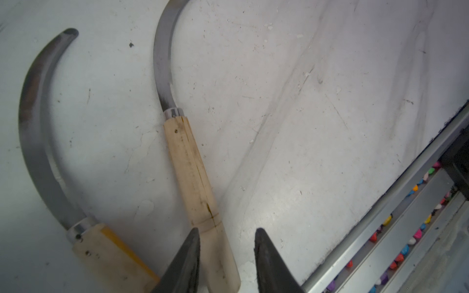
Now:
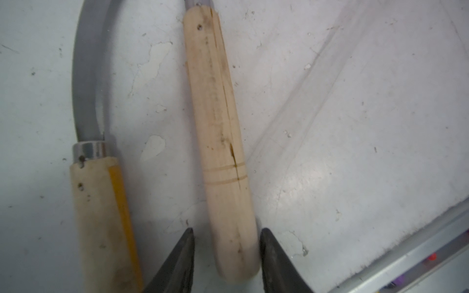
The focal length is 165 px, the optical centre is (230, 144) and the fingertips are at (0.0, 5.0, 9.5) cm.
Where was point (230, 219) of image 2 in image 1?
[214, 255]
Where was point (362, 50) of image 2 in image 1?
[285, 128]
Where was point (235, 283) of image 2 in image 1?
out of view
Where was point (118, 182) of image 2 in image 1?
[113, 236]
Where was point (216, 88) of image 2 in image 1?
[192, 168]
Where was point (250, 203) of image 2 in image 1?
[226, 241]
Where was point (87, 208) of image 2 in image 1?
[100, 262]
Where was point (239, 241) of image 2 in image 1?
[223, 270]
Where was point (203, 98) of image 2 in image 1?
[184, 176]
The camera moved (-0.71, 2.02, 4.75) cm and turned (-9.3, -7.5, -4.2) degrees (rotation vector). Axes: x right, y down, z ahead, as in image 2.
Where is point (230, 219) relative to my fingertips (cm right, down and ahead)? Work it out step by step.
In image 1: (214, 255)
Lens distortion: small
Without the rotation = (214, 255) rotated by (9.3, 7.5, 4.2) degrees = (230, 219)
Parallax in x = 230 - 230 = 0 px, too small to triangulate
Depth: about 8.1 cm
Right of the camera: about 0.0 cm
Down from the camera: about 3.5 cm
Offset = (right, down, depth) - fingertips = (0.0, 3.5, 8.1) - (0.0, 5.0, 9.5) = (0.0, -1.5, -1.4) cm
Would the fingertips close on that exact spot? no
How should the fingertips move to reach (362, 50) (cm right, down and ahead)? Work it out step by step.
In image 1: (285, 128)
Lens distortion: small, but non-square pixels can throw off triangulation
Depth: about 10.6 cm
Right of the camera: about 8.5 cm
Down from the camera: about -5.7 cm
Offset = (right, down, depth) - fingertips = (8.5, -5.7, 10.6) - (0.0, 5.0, 9.5) = (8.5, -10.7, 1.1) cm
Would the fingertips close on that exact spot? no
